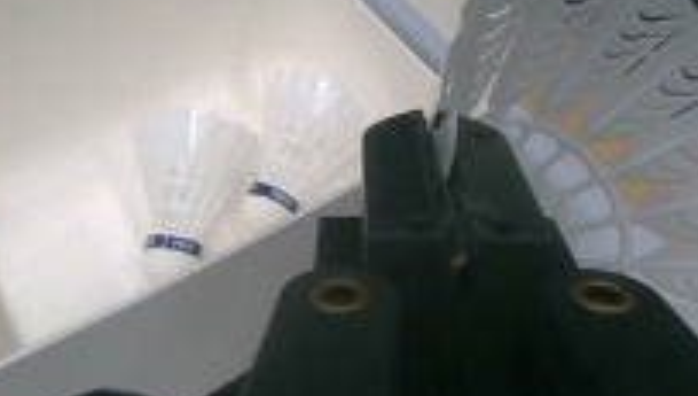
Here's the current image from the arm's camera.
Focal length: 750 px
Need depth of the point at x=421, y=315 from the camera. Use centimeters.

8 cm

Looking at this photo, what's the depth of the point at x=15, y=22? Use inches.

13 in

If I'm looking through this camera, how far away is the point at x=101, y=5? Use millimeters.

345 mm

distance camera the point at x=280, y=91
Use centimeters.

38 cm

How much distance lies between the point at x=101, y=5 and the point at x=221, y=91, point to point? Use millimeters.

94 mm

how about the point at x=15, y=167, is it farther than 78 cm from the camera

no

